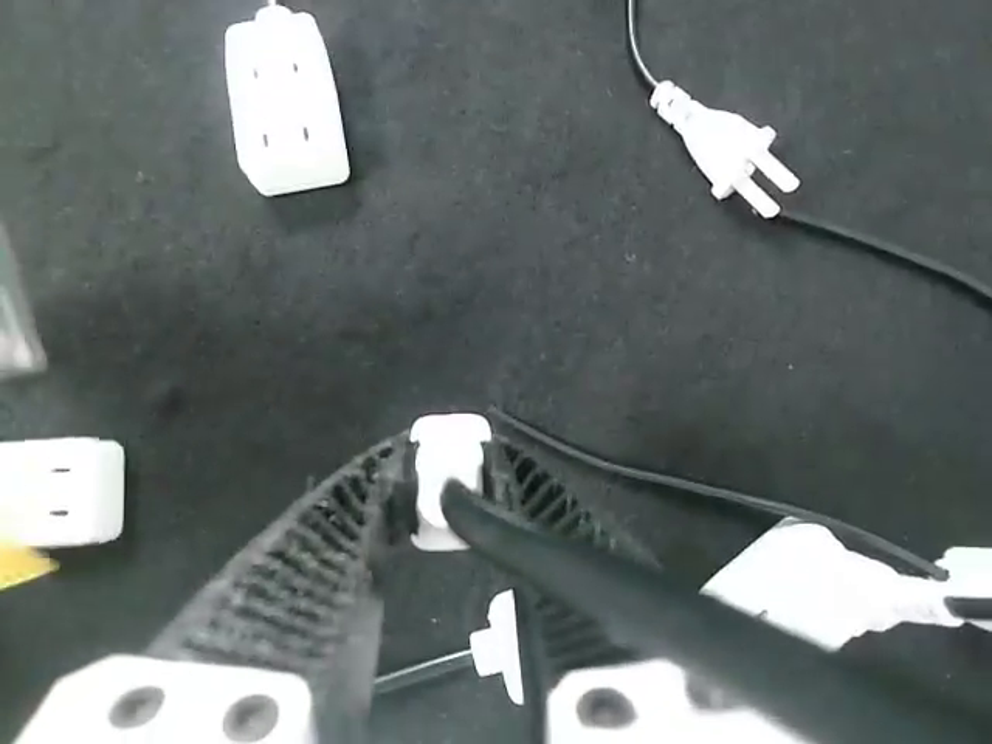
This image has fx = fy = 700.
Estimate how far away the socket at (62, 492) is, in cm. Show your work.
Real span ≈ 3.1 cm
Edge pixels: (62, 437), (62, 547)
Apparent span = 547 − 437 = 110 px
Distance from the camera = focal length × real span ÷ apparent span = 700 × 3.1 ÷ 110 = 19.7 cm
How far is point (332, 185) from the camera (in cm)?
22.3
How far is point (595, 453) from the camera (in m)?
0.213
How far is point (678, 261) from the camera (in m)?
0.218
